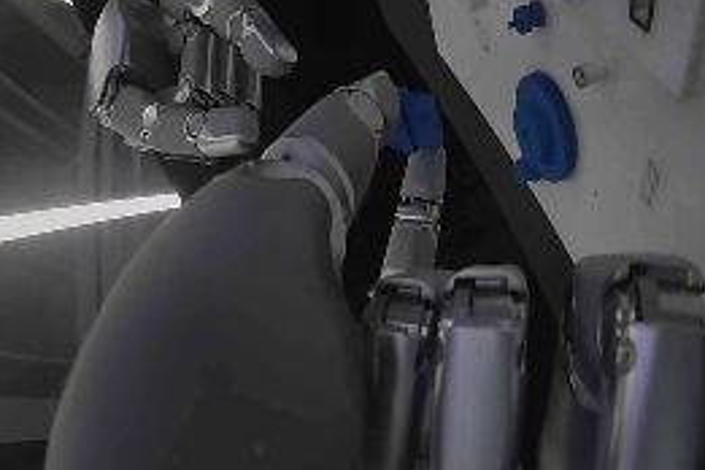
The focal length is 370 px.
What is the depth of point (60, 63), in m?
2.431
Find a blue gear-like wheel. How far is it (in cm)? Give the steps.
Location: (541, 117)
Endpoints: (545, 76), (545, 179)
Apparent size = 179 - 76 = 103 px
Actual size ~ 5.7 cm
Depth = focal length * actual size / apparent size = 370 * 5.7 / 103 = 20.5 cm
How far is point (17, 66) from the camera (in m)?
2.120
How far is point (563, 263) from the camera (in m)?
0.274
